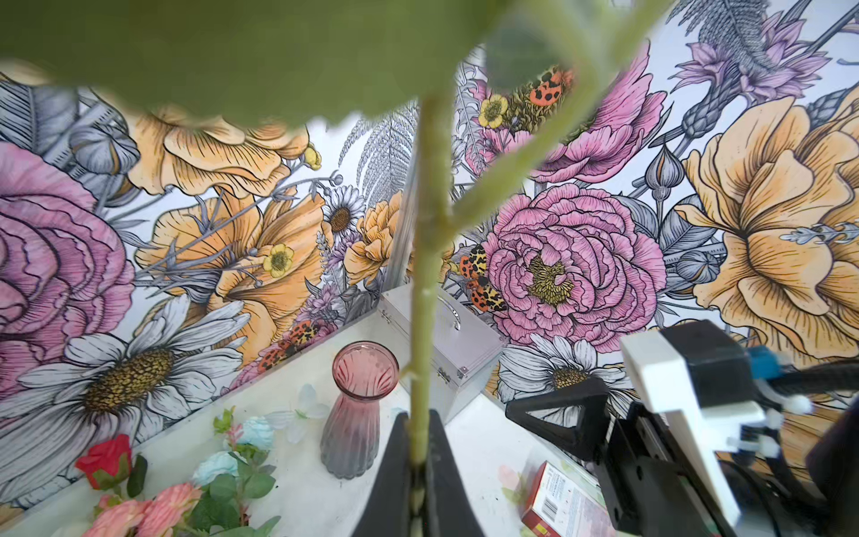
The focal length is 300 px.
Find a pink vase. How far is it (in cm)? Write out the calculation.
Position in the image: (365, 370)
Endpoints: (348, 478), (370, 341)
Size in pixels = √((370 − 348)² + (478 − 341)²) = 139 px
Real size ≈ 22.7 cm
Depth = focal length × real size ÷ size in pixels = 300 × 22.7 ÷ 139 = 49.0 cm
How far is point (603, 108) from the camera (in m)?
0.50
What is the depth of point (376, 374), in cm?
45.7
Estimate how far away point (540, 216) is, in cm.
61.2
